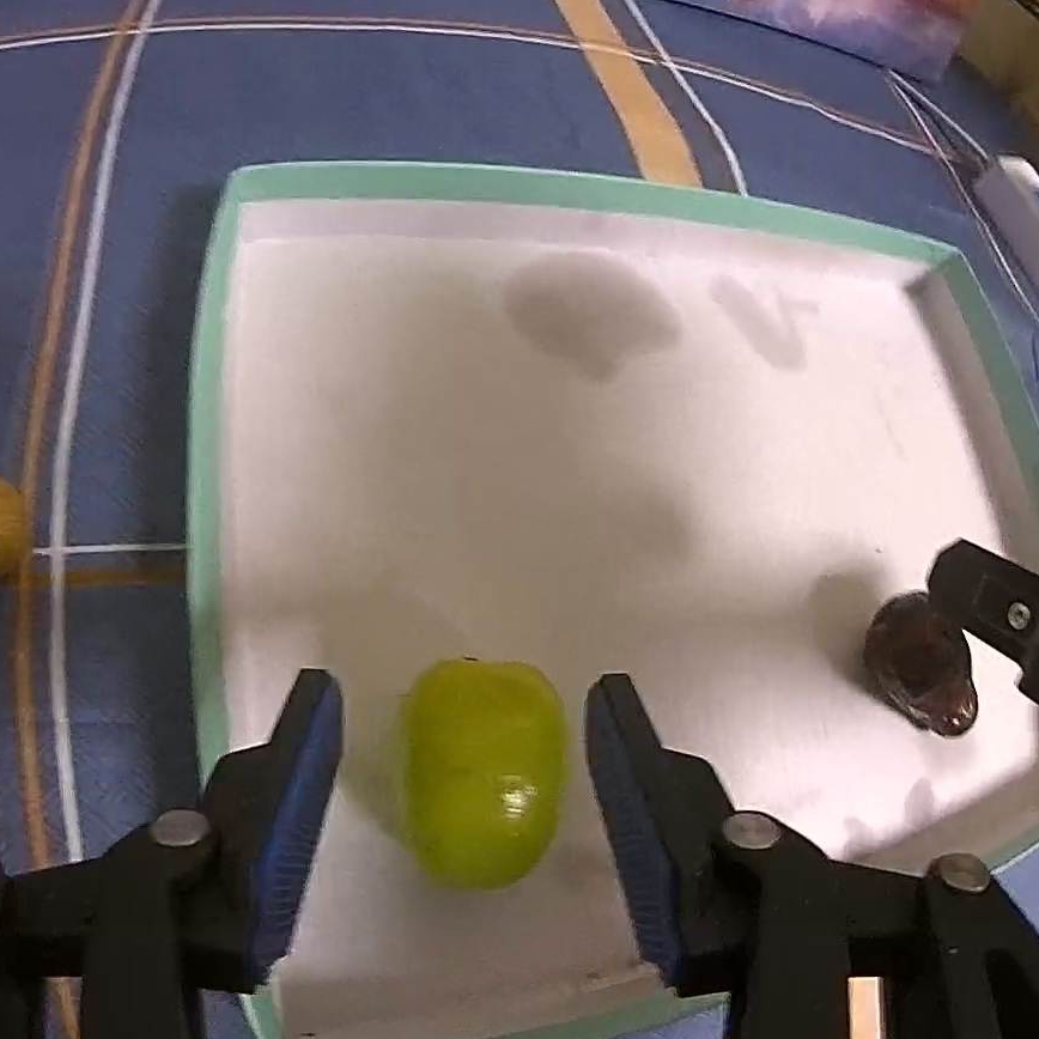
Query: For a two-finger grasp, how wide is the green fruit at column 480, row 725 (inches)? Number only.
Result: 1.3
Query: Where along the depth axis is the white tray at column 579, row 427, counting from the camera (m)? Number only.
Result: 0.215
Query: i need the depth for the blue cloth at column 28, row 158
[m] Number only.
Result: 0.214
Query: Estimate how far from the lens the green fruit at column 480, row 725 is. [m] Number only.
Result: 0.142
